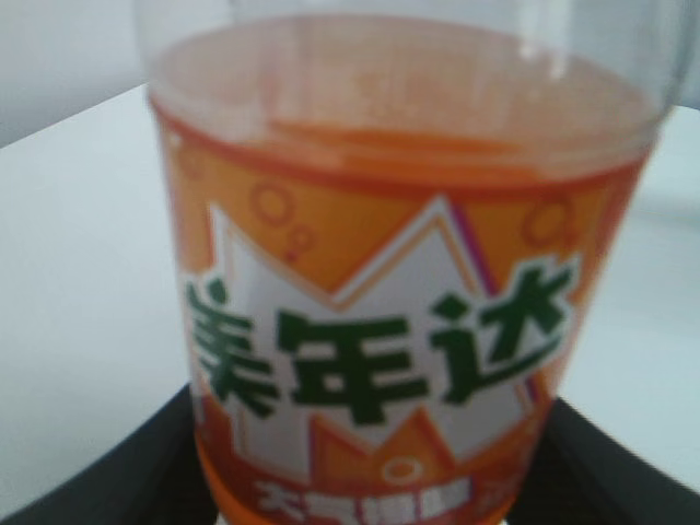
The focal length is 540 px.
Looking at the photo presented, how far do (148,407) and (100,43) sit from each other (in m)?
0.360

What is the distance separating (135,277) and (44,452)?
9.4 centimetres

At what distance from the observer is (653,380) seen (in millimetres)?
217

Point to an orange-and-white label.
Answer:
(377, 362)

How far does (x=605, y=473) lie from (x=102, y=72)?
0.491 meters

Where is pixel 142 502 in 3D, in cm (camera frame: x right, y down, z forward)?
(-2.7, 3.4, 7.1)

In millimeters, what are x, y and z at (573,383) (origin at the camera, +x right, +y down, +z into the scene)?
(89, 55, 215)

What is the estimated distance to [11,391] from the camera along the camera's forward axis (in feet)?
0.677

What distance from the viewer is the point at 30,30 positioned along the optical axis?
16.40 inches

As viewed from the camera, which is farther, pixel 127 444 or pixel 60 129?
pixel 60 129

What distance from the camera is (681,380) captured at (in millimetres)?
217

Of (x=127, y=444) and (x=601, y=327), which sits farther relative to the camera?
(x=601, y=327)

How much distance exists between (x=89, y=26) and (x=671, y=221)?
44.5 centimetres

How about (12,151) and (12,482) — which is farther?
(12,151)

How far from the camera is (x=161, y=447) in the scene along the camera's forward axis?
0.276 ft

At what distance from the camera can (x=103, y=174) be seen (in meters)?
0.341

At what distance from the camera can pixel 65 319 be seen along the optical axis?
23.7 cm

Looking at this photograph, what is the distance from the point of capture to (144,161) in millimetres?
357
